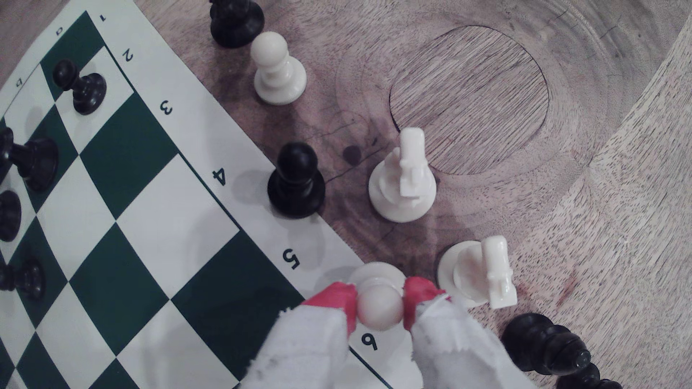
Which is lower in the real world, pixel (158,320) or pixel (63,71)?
pixel (158,320)
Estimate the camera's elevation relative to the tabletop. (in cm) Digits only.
14.3
